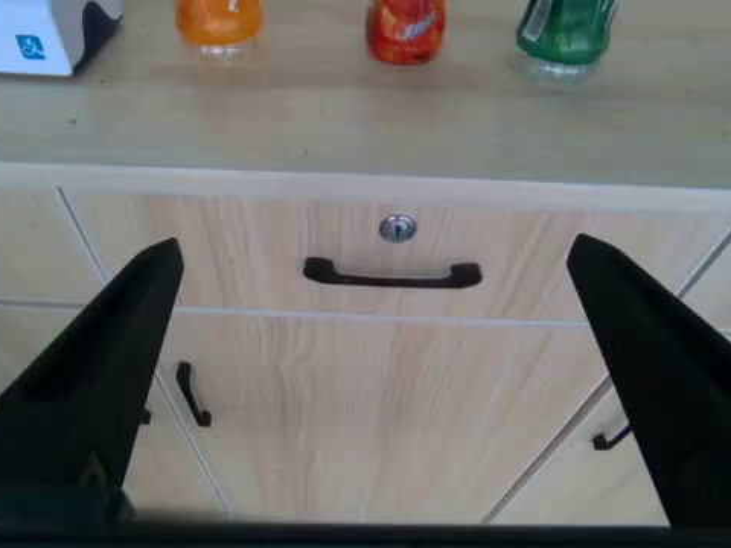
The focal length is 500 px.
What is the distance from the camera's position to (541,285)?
29.7cm

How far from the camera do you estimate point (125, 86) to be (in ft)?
0.92

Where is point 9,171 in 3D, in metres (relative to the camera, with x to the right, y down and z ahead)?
(-0.173, -0.050, 0.229)

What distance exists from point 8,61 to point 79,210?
12.1 centimetres

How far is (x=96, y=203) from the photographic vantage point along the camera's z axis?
236mm

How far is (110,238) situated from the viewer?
0.26 metres

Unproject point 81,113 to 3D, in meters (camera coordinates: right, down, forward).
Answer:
(-0.157, -0.089, 0.263)

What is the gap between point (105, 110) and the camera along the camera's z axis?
0.26 m

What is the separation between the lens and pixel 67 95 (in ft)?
0.89

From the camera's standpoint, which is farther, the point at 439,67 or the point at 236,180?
the point at 439,67

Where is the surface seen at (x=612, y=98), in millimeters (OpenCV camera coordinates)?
(149, -106, 302)

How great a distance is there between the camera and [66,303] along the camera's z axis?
309mm

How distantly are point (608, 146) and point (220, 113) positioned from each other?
213 millimetres

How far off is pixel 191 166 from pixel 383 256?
0.360ft

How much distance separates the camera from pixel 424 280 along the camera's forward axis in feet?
0.93

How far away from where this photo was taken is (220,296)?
0.985 feet

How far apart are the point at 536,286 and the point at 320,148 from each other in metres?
0.15

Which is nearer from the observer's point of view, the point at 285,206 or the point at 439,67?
the point at 285,206

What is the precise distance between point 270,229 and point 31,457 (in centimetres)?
19.4

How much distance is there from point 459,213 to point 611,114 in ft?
0.40
